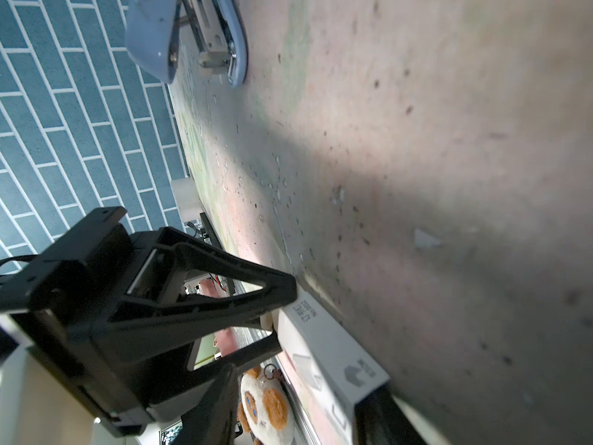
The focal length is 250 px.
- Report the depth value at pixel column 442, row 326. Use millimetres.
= 57
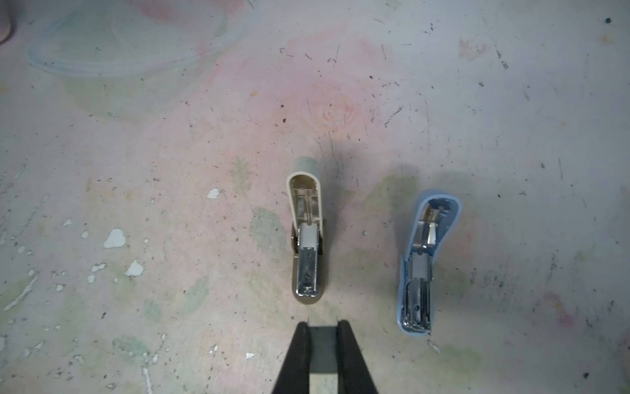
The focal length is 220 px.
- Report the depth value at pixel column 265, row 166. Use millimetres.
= 215
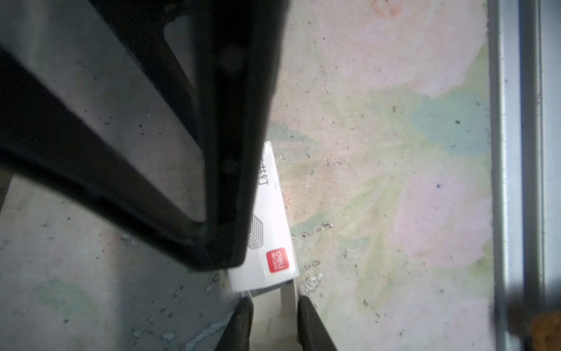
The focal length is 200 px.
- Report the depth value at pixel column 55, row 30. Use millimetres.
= 97
